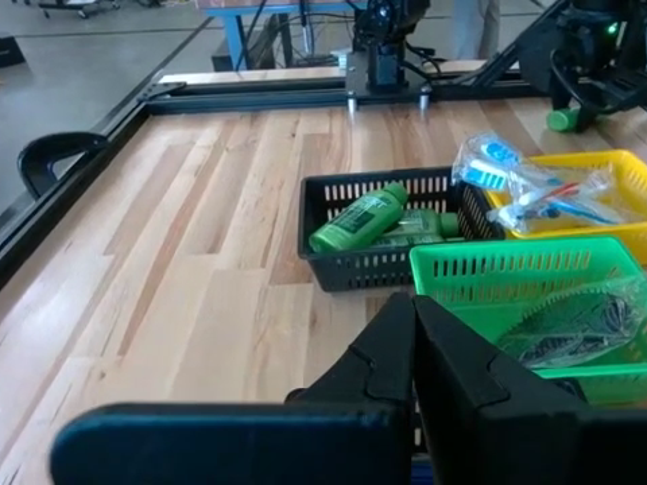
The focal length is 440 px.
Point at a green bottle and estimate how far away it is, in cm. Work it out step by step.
Position in the image: (370, 216)
Endpoints: (349, 206), (375, 239)
Apparent size = sqrt((375 - 349)^2 + (239 - 206)^2) = 42 px
Actual size: about 3.5 cm
Distance from the camera = focal length * actual size / apparent size = 440 * 3.5 / 42 = 36.7 cm
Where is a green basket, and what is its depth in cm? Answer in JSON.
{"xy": [483, 278], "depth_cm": 33.2}
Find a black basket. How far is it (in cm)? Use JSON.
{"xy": [370, 268], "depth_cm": 34.7}
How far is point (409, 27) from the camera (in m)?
0.62
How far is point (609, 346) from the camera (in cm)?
23.0
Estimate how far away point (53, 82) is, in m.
3.43
